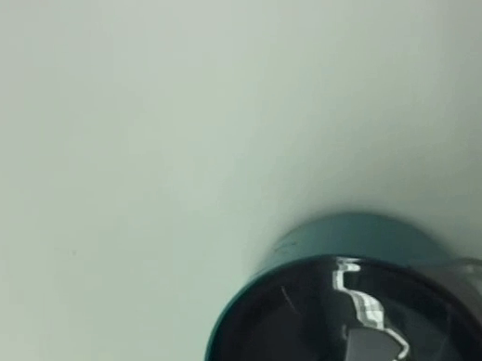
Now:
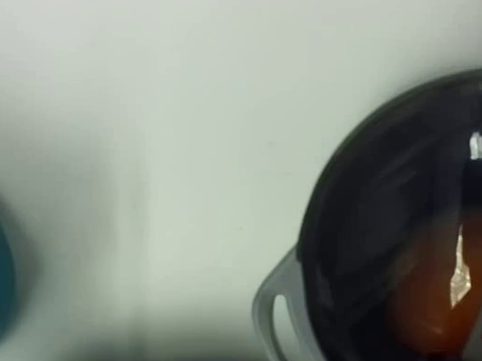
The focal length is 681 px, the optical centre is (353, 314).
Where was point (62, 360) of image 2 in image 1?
out of view
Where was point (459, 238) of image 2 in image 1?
out of view
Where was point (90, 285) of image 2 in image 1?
out of view
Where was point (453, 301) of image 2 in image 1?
out of view
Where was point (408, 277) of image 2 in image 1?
out of view
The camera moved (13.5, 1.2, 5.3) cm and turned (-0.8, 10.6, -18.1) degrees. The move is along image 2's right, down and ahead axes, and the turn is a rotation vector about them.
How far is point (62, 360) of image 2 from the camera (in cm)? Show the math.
Match in image 1: out of view, so can't triangulate
Depth by eye ≈ 30.1 cm
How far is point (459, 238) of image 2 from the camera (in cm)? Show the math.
Match in image 1: out of view, so can't triangulate
Depth by eye ≈ 16.4 cm
